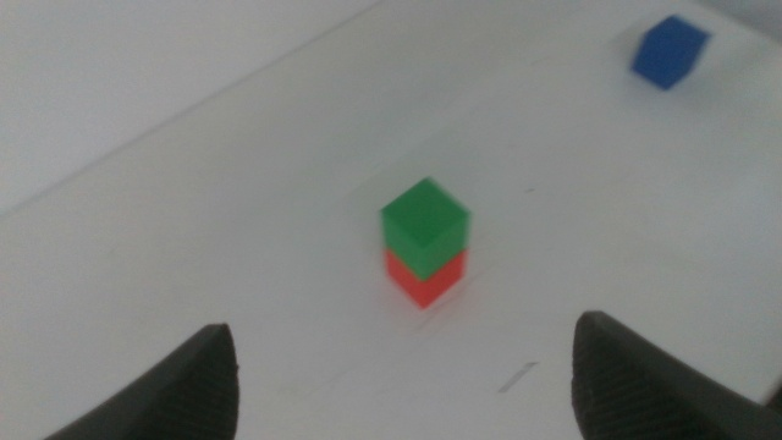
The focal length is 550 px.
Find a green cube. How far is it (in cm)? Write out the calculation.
Pixel: (424, 218)
Opposite edges: (393, 252), (458, 201)
Size in pixels = sqrt((458 - 393)**2 + (252 - 201)**2) = 83 px
True size ~ 6.8 cm
Depth = focal length * true size / size in pixels = 550 * 6.8 / 83 = 45.1 cm
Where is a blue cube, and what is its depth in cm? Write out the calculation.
Pixel: (675, 40)
Opposite edges: (644, 38), (694, 66)
Size in pixels = sqrt((694 - 644)**2 + (66 - 38)**2) = 57 px
True size ~ 6.0 cm
Depth = focal length * true size / size in pixels = 550 * 6.0 / 57 = 57.9 cm
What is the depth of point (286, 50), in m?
0.69
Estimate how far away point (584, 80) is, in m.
0.65
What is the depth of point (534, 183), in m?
0.57
